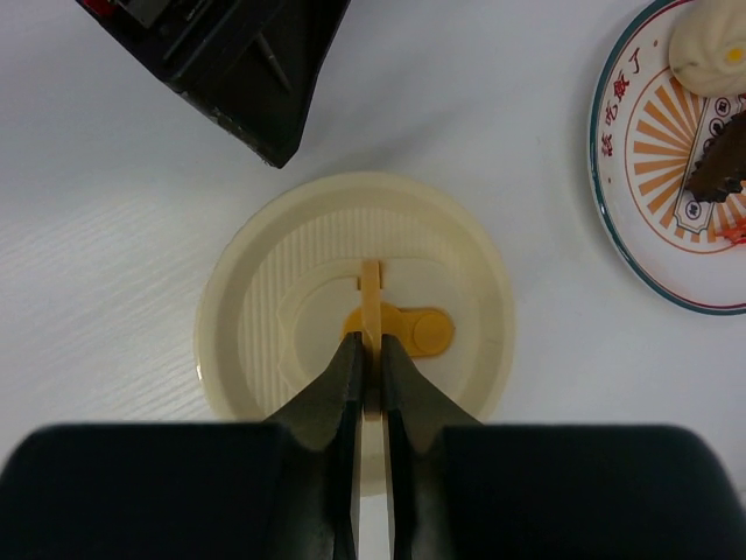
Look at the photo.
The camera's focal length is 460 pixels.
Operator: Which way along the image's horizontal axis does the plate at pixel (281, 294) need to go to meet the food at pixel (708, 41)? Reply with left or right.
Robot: right
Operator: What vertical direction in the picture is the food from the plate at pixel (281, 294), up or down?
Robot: up
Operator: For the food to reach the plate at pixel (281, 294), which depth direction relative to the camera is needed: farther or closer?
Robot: closer
